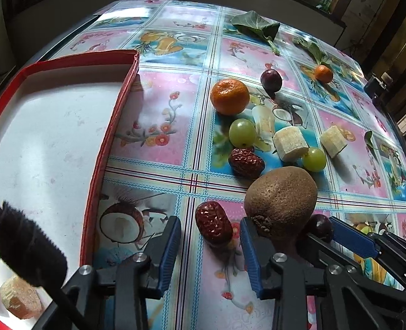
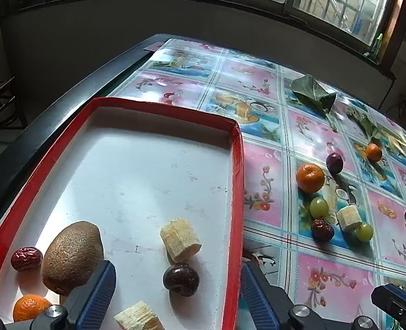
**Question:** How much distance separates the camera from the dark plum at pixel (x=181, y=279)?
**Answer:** The dark plum at pixel (x=181, y=279) sits 6.1in from the camera.

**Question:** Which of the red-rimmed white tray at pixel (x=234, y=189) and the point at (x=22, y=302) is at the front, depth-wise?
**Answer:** In the depth comparison of the red-rimmed white tray at pixel (x=234, y=189) and the point at (x=22, y=302), the closer one is the point at (x=22, y=302).

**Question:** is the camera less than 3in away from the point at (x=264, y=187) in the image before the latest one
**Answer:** No

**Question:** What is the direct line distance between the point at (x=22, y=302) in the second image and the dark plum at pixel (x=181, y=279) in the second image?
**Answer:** A string stretched from the point at (x=22, y=302) in the second image to the dark plum at pixel (x=181, y=279) in the second image would measure 4.7in.

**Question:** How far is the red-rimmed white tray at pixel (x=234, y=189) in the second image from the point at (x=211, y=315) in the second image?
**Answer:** The distance separating the red-rimmed white tray at pixel (x=234, y=189) in the second image and the point at (x=211, y=315) in the second image is roughly 4.9in.

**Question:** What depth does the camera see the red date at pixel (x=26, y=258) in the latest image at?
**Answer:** The camera's distance to the red date at pixel (x=26, y=258) in the latest image comes out to 5.5in.

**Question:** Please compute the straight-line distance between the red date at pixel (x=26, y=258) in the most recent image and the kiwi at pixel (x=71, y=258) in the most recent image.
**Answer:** The distance from the red date at pixel (x=26, y=258) in the most recent image to the kiwi at pixel (x=71, y=258) in the most recent image is 2.2in.

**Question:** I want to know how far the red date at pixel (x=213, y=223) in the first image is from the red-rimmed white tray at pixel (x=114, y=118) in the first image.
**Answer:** The red date at pixel (x=213, y=223) in the first image and the red-rimmed white tray at pixel (x=114, y=118) in the first image are 4.0in apart.

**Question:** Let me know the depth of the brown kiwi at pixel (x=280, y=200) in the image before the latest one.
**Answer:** The range from the camera to the brown kiwi at pixel (x=280, y=200) in the image before the latest one is 4.1in.

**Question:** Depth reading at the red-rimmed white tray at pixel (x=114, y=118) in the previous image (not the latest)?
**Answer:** From where the picture was taken, the red-rimmed white tray at pixel (x=114, y=118) in the previous image (not the latest) is about 5.0in away.

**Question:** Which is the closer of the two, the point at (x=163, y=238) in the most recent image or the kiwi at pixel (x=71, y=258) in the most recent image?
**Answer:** Between the point at (x=163, y=238) in the most recent image and the kiwi at pixel (x=71, y=258) in the most recent image, the one more in the foreground is the kiwi at pixel (x=71, y=258) in the most recent image.

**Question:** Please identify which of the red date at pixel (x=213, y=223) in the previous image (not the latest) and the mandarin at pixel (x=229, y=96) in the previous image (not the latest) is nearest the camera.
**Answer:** Comparing the red date at pixel (x=213, y=223) in the previous image (not the latest) and the mandarin at pixel (x=229, y=96) in the previous image (not the latest), the smaller distance from the camera belongs to the red date.

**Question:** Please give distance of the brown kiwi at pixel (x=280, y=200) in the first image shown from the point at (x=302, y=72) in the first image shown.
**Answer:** The real-world distance between the brown kiwi at pixel (x=280, y=200) in the first image shown and the point at (x=302, y=72) in the first image shown is approximately 11.4in.

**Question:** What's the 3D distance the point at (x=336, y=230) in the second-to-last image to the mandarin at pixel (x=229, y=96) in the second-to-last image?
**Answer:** The distance separating the point at (x=336, y=230) in the second-to-last image and the mandarin at pixel (x=229, y=96) in the second-to-last image is roughly 6.0in.

